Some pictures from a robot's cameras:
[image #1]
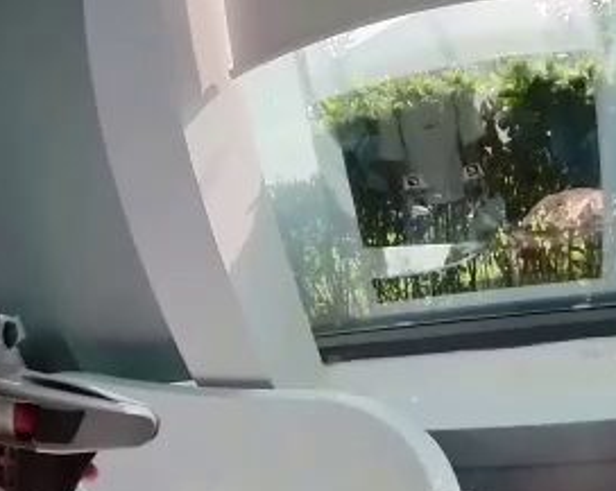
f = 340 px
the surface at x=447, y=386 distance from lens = 58.2 centimeters
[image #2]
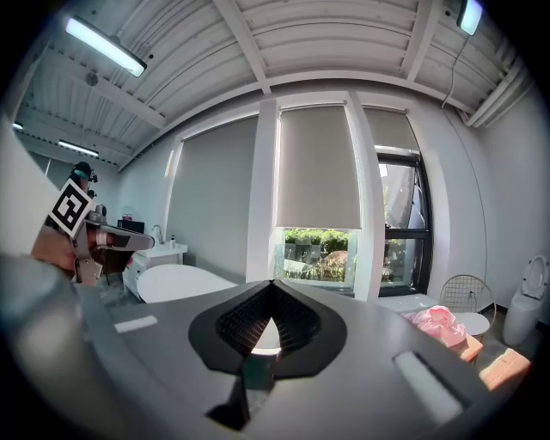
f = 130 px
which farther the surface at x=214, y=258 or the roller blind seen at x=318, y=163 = the surface at x=214, y=258
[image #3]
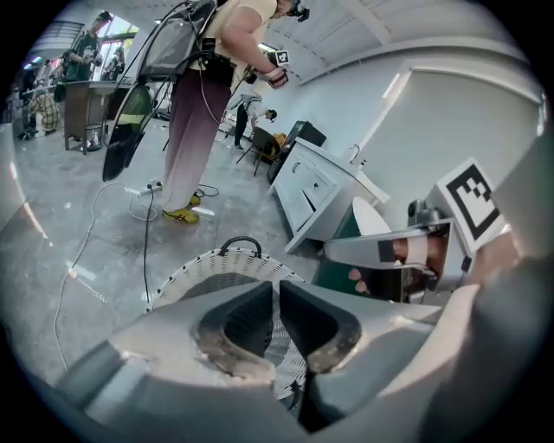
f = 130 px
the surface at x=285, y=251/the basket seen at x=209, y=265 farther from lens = the surface at x=285, y=251
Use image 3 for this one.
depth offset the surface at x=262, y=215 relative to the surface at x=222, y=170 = -29.2 centimeters
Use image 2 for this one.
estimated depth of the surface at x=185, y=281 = 94.5 centimeters
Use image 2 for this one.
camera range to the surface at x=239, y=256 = 128.9 centimeters
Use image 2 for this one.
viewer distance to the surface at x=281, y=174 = 125.5 centimeters
